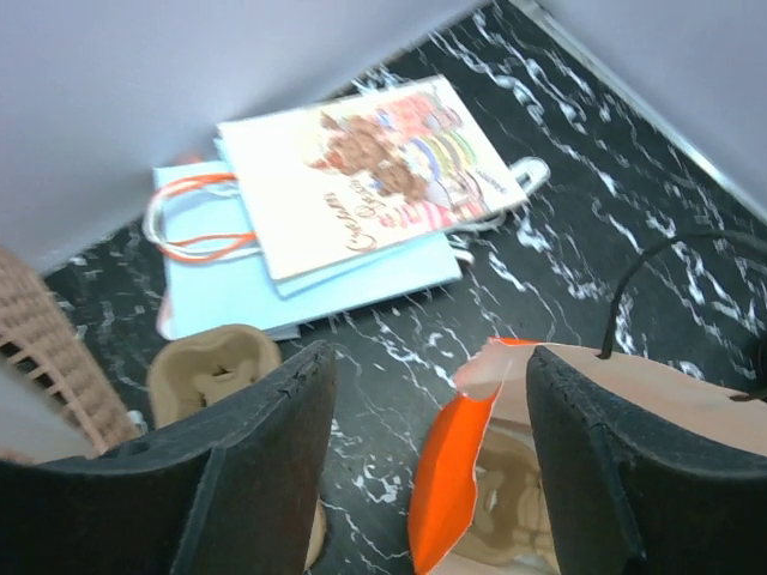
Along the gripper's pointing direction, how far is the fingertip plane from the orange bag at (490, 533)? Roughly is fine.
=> 4 centimetres
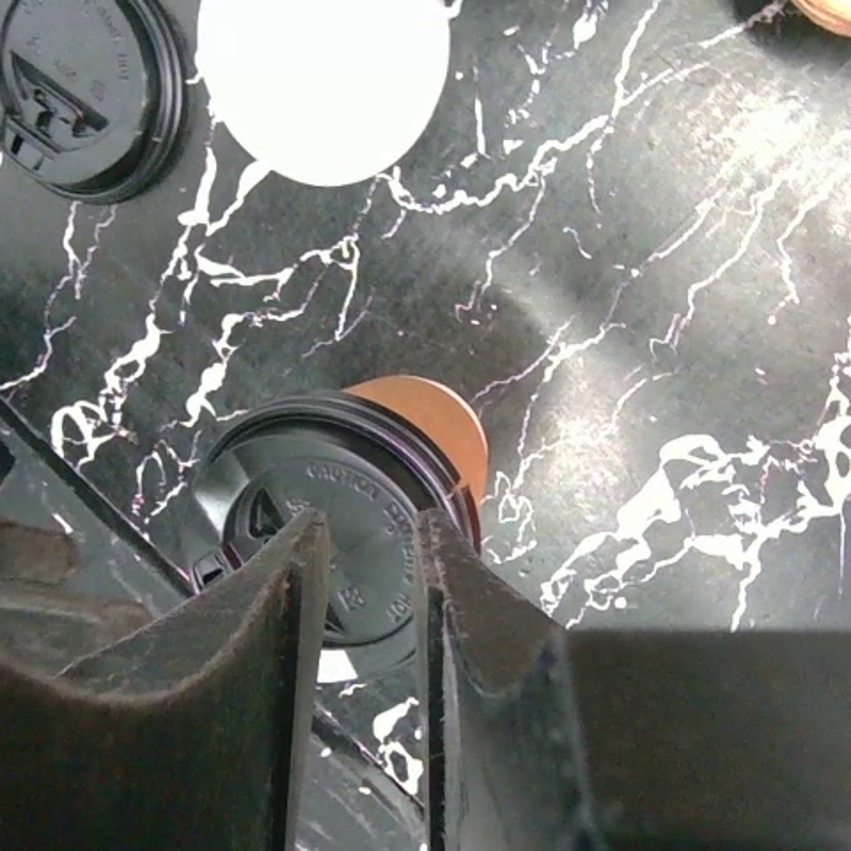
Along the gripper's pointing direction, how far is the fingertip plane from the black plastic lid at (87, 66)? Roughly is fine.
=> 21 centimetres
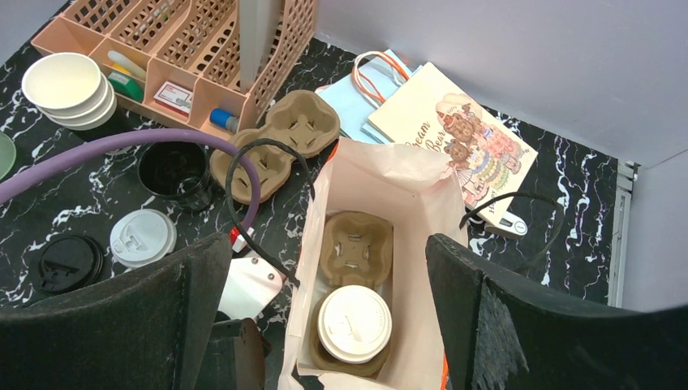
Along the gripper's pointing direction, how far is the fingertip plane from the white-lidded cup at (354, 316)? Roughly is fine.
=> 8 centimetres
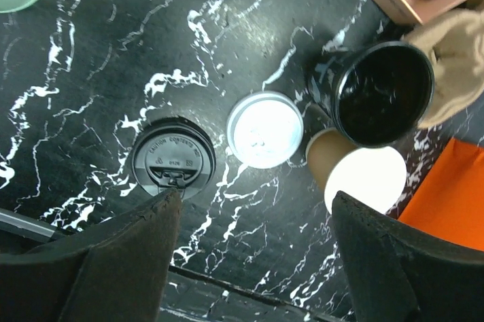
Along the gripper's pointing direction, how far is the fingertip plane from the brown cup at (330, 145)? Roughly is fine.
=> 13 centimetres
